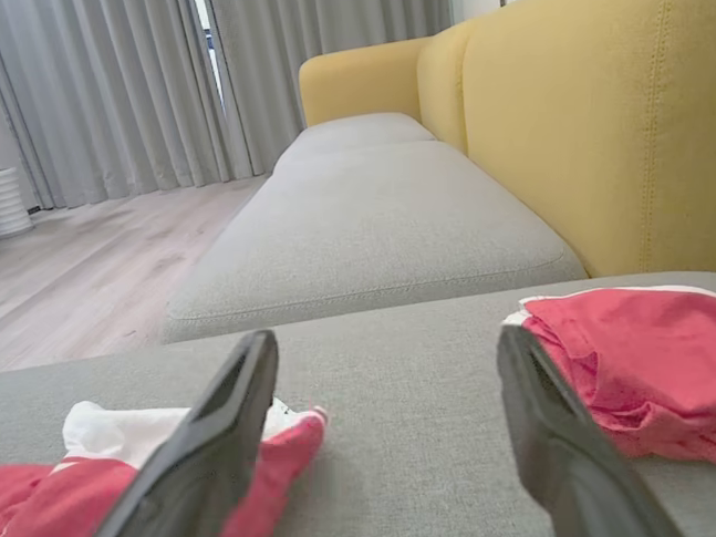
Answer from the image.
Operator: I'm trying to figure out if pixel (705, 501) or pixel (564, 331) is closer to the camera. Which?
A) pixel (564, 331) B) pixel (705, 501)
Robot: B) pixel (705, 501)
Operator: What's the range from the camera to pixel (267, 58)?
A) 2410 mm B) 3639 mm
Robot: B) 3639 mm
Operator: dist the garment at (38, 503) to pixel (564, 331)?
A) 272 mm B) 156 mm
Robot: A) 272 mm
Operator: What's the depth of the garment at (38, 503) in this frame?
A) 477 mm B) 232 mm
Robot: B) 232 mm
